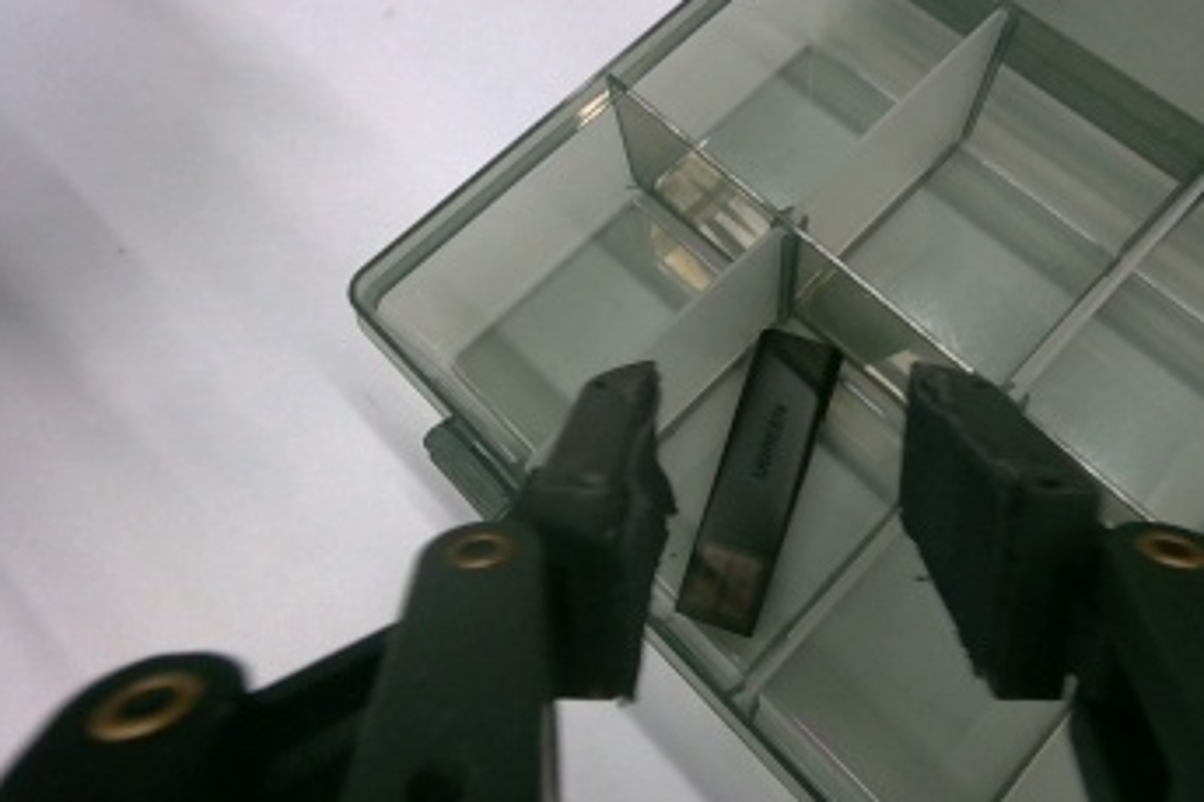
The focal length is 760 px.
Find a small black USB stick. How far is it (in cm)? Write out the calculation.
Position in the image: (768, 478)
Edges: (712, 625), (803, 338)
Span in the image = √((803 - 712)² + (625 - 338)²) = 301 px
Physical span ≈ 6.0 cm
Depth = focal length × physical span / span in the image = 760 × 6.0 / 301 = 15.1 cm
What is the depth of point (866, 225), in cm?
17.8
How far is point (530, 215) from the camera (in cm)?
15.7
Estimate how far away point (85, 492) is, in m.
0.17
